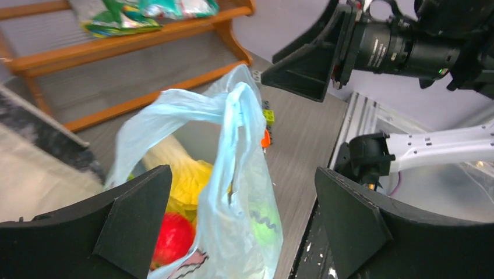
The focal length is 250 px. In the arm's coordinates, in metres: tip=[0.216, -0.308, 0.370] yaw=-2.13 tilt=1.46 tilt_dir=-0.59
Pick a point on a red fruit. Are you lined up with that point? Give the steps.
Red fruit: pixel (177, 232)
Going straight down, the gripper lands at: (222, 215)
Offset right in the image ≈ -0.045 m
Offset up in the image ≈ 0.021 m (measured parallel to the ground, though from here the point appears below the landing spot)
Image right, in the arm's axes = (cos(yaw), sin(yaw)) = (cos(-2.13), sin(-2.13)) = (-0.531, -0.848)
Image up, in the arm's axes = (-sin(yaw), cos(yaw)) = (0.848, -0.531)
Move = offset right * image right + offset up * image up = -0.045 * (-0.531, -0.848) + 0.021 * (0.848, -0.531) = (0.042, 0.027) m
New position = tip + move = (0.216, -0.308) + (0.042, 0.027) = (0.258, -0.281) m
Length of the move = sqrt(0.042^2 + 0.027^2) = 0.050 m
Lined up (within 0.02 m)? 0.050 >= 0.02, so no
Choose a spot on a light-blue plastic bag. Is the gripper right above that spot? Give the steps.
Light-blue plastic bag: pixel (233, 252)
Going straight down, the gripper lands at: (222, 215)
Offset right in the image ≈ 0.020 m
Offset up in the image ≈ -0.021 m
Image right, in the arm's axes = (cos(yaw), sin(yaw)) = (cos(-2.13), sin(-2.13)) = (-0.531, -0.848)
Image up, in the arm's axes = (-sin(yaw), cos(yaw)) = (0.848, -0.531)
Move = offset right * image right + offset up * image up = 0.020 * (-0.531, -0.848) + (-0.021) * (0.848, -0.531) = (-0.028, -0.006) m
New position = tip + move = (0.216, -0.308) + (-0.028, -0.006) = (0.188, -0.314) m
Length of the move = sqrt((-0.028)^2 + (-0.006)^2) = 0.029 m
Lined up (within 0.02 m)? 0.029 >= 0.02, so no
